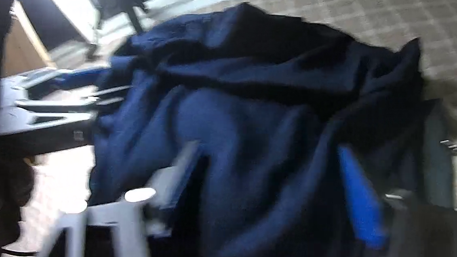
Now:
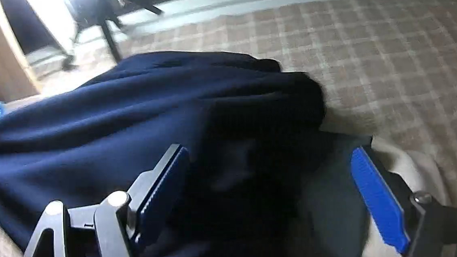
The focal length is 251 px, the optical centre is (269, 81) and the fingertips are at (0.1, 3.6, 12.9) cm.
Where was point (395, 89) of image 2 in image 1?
[449, 55]
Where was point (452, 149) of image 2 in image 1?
out of view
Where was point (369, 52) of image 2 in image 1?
[417, 18]
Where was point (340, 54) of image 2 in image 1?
[386, 21]
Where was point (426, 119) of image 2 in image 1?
out of view
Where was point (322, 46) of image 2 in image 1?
[366, 13]
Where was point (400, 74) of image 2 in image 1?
[451, 40]
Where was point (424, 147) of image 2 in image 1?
out of view
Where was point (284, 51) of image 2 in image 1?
[327, 20]
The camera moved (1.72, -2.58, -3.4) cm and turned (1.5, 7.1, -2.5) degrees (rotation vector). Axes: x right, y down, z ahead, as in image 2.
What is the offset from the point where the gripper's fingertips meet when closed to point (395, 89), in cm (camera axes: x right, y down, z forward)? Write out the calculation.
In image 1: (449, 55)
Lens distortion: too large to triangulate
Depth by eye ≈ 29.9 cm
Right of the camera ≈ 16.5 cm
Down from the camera ≈ 1.0 cm
Offset = (right, down, depth) - fingertips = (16.5, 1.0, 29.9) - (0.1, 3.6, 12.9) = (16.4, -2.6, 17.0) cm
Would the fingertips close on that exact spot? no
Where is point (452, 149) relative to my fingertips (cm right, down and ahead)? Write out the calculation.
In image 1: out of view, so can't triangulate
Depth by eye ≈ 23.4 cm
Right of the camera ≈ 21.9 cm
Down from the camera ≈ 8.1 cm
Offset = (right, down, depth) - fingertips = (21.9, 8.1, 23.4) - (0.1, 3.6, 12.9) = (21.8, 4.5, 10.5) cm
Would the fingertips close on that exact spot? no
